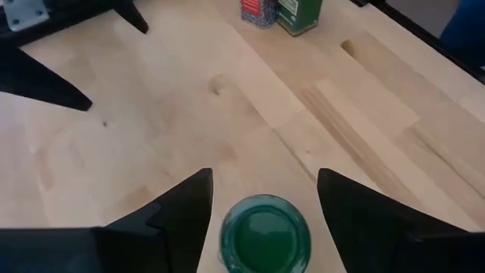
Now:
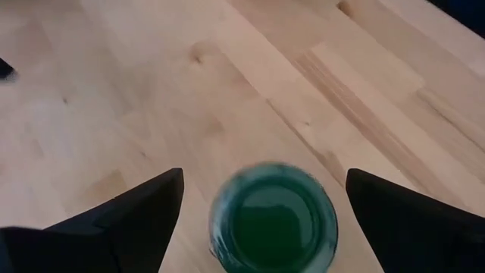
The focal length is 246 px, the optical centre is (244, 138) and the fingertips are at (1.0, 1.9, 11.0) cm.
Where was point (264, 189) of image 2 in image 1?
[259, 213]
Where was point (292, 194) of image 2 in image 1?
[279, 219]
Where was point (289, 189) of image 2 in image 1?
[277, 215]
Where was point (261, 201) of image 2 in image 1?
[257, 223]
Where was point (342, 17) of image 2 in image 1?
[345, 56]
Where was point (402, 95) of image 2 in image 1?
[396, 129]
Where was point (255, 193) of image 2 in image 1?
[253, 217]
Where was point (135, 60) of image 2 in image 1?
[163, 91]
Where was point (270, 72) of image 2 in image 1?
[278, 104]
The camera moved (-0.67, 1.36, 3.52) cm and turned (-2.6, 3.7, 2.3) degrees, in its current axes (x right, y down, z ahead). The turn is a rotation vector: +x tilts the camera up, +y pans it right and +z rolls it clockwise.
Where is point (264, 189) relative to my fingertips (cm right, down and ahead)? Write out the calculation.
Same point in image 1: (259, 213)
Lens distortion: small
Without the rotation = (259, 213) rotated by (2.6, -3.7, -2.3) degrees = (246, 200)
Parallax in x = 246 − 264 = -18 px
Pixels from centre = 246 − 244 = 2 px
Depth = (focal length × move right − pixels from centre × move ahead) / parallax = (246 × (-0.67) − 2 × 3.52) / (-18) = (-164.82 − 7.04) / (-18) = -171.86 / (-18) = 9.5 cm
Right of the camera = (x − centre x) × depth / focal length = (264 − 244) × 9.5 / 246 = 0.8 cm
Down from the camera = (y − centre y) × depth / focal length = (189 − 138) × 9.5 / 246 = 2.0 cm
Offset = (right, down, depth) − fingertips = (0.8, 2.0, 9.5) − (1.0, 1.9, 11.0) = (-0.2, 0.1, -1.5) cm
Between the fingers? yes
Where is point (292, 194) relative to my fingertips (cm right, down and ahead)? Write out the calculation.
Same point in image 1: (279, 219)
Lens distortion: small
Without the rotation = (279, 219) rotated by (2.6, -3.7, -2.3) degrees = (265, 205)
Parallax in x = 265 − 292 = -27 px
Pixels from centre = 265 − 244 = 21 px
Depth = (focal length × move right − pixels from centre × move ahead) / parallax = (246 × (-0.67) − 21 × 3.52) / (-27) = (-164.82 − 73.92) / (-27) = -238.74 / (-27) = 8.8 cm
Right of the camera = (x − centre x) × depth / focal length = (292 − 244) × 8.8 / 246 = 1.7 cm
Down from the camera = (y − centre y) × depth / focal length = (194 − 138) × 8.8 / 246 = 2.0 cm
Offset = (right, down, depth) − fingertips = (1.7, 2.0, 8.8) − (1.0, 1.9, 11.0) = (0.7, 0.1, -2.2) cm
Between the fingers? yes
